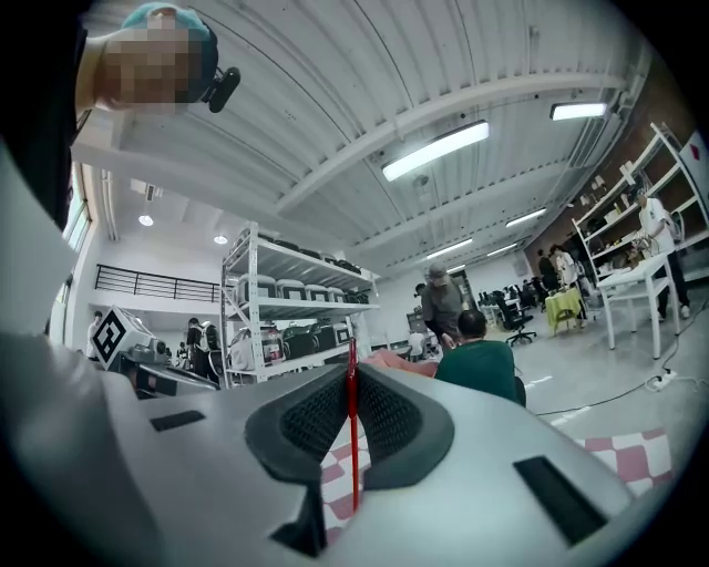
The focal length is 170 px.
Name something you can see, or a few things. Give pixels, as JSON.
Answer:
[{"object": "thin red star stick", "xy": [352, 443]}]

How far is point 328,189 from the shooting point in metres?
2.048

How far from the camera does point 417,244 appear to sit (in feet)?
13.967

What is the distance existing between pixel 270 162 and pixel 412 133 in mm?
1556

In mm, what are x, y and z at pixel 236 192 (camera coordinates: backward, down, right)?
(-1551, -1035, -1356)

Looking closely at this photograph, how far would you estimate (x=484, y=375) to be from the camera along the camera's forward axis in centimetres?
68.8

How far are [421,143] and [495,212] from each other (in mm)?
3079

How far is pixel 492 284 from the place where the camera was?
4.761 meters

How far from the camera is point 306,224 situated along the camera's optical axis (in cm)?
263.8

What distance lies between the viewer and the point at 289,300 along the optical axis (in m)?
1.159

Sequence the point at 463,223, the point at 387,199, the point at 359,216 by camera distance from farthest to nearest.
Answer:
the point at 463,223, the point at 359,216, the point at 387,199

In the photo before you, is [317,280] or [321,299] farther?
[317,280]

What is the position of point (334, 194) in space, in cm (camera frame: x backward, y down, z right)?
(-214.8, -121.3, -28.2)

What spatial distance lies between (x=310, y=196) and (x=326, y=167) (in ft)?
1.954

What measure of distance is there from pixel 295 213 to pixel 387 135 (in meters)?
1.639

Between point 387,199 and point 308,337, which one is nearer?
point 308,337

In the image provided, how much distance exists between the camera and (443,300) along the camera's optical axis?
152.9cm

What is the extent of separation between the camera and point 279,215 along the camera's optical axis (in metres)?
2.011
